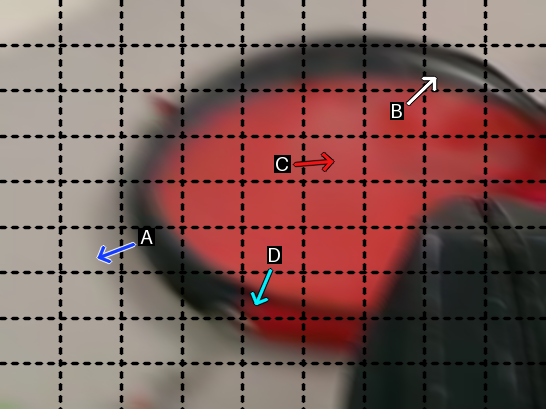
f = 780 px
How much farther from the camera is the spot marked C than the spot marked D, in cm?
6.6
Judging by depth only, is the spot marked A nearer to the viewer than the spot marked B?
Yes.
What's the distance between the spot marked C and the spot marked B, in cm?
7.6
